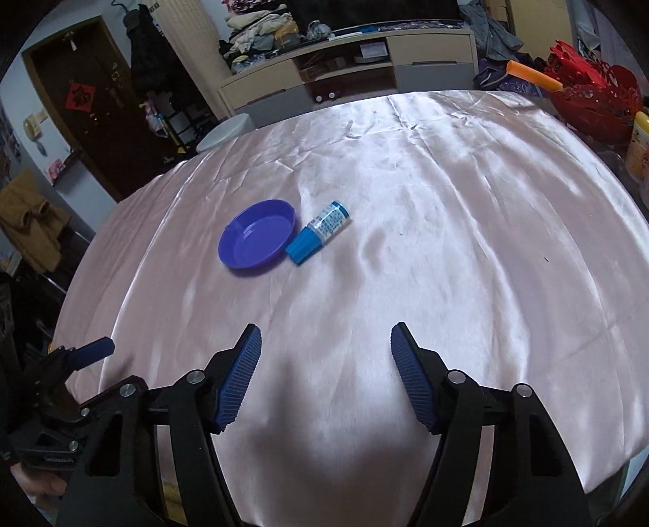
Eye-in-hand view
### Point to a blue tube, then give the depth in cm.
column 319, row 231, 18.4 cm

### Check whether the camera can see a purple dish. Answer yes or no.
Yes

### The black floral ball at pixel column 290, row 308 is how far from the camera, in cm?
Not in view

